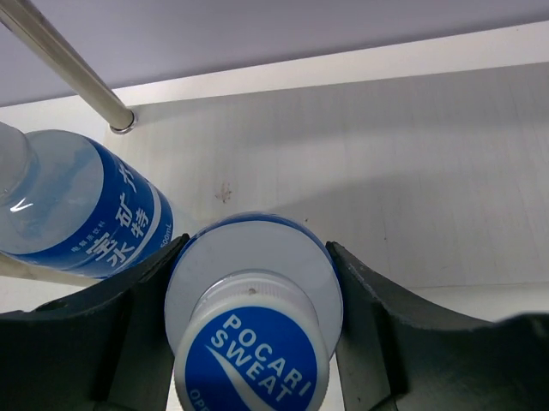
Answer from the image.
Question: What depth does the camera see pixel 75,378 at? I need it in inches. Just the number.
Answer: 2.5

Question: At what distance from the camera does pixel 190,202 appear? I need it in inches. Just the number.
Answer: 12.2

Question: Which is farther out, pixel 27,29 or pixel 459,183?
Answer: pixel 459,183

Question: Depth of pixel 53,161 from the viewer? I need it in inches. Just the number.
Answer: 5.1

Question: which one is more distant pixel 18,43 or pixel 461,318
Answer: pixel 18,43

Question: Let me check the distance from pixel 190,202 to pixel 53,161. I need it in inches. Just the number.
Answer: 7.1

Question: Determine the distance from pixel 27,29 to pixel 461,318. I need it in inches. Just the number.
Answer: 11.7

